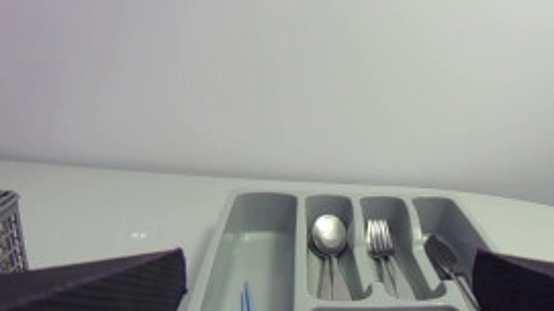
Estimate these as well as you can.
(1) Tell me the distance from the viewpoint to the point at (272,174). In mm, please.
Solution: I'd estimate 828 millimetres.
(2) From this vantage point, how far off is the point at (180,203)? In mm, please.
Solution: The point at (180,203) sits about 686 millimetres away.
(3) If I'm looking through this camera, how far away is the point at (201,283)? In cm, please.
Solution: The depth is 37.8 centimetres.
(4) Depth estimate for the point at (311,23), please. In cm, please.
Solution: 75.0 centimetres, roughly.
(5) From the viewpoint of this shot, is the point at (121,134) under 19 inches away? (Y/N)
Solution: N.
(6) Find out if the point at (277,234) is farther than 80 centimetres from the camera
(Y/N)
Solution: N.
